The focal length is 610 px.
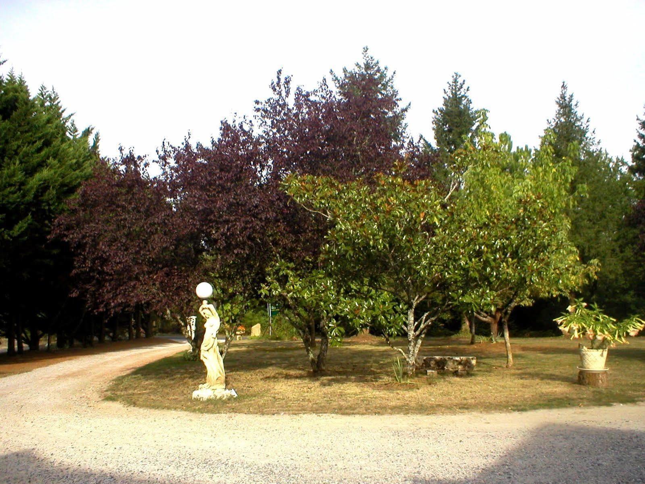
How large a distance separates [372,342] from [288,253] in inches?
644

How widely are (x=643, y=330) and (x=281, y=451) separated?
29416 mm

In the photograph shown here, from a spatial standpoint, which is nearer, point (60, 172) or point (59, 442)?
point (59, 442)

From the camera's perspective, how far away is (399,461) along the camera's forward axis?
622cm

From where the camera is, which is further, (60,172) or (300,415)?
(60,172)

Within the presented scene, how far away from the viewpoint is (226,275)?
533 inches

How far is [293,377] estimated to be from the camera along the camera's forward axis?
14.2 m

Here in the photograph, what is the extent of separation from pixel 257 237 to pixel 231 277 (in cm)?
160

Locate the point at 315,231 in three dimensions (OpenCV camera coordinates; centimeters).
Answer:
(-16, -22, 1308)

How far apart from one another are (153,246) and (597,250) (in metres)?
26.3

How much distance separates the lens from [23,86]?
67.9ft

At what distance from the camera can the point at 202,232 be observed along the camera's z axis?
12655mm

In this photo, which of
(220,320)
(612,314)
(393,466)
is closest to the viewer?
(393,466)

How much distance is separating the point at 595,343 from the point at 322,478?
7785 mm

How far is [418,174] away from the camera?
1386cm

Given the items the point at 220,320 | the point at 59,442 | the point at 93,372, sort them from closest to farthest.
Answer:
the point at 59,442, the point at 220,320, the point at 93,372

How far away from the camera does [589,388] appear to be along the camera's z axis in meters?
11.1

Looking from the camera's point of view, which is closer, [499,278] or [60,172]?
[499,278]

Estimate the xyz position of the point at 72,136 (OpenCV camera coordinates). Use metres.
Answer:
(-11.76, -4.97, 28.61)

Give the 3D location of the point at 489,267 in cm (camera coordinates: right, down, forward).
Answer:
(306, 47, 1114)

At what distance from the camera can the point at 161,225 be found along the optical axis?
1330cm

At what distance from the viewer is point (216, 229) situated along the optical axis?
12132mm

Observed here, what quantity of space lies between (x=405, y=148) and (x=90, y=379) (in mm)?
9887
